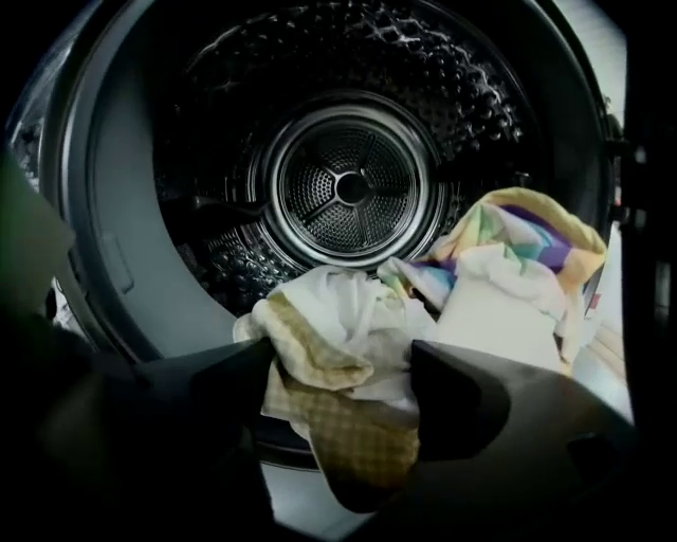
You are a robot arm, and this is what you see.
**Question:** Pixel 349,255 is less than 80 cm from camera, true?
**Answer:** Yep.

